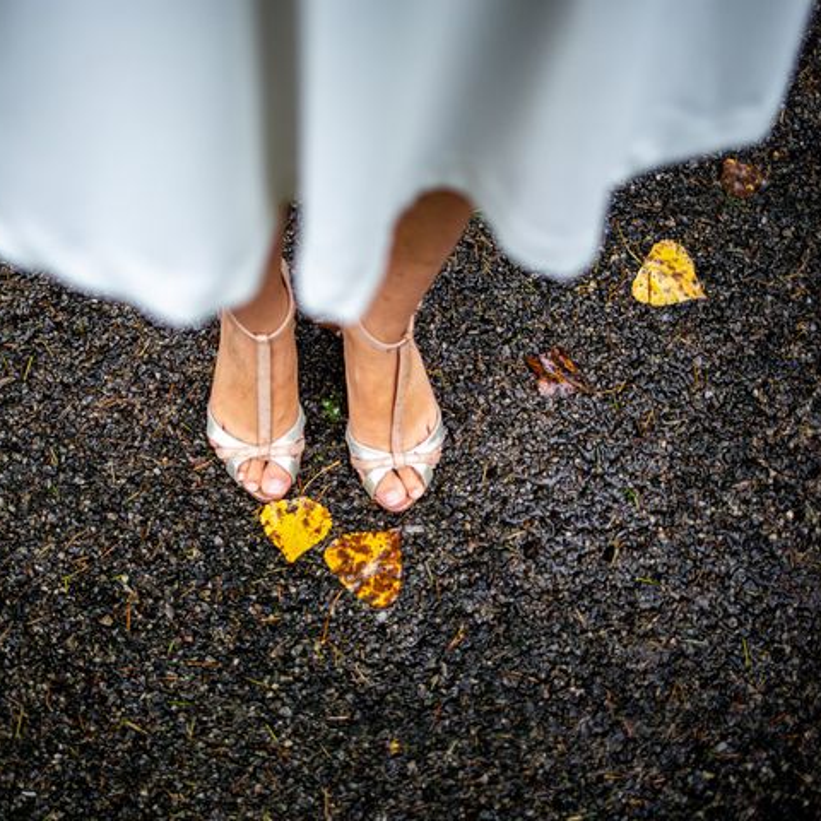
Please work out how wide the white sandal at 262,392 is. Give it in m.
0.084

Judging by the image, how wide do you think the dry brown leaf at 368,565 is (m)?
0.067

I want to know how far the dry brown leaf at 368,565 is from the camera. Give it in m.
1.039

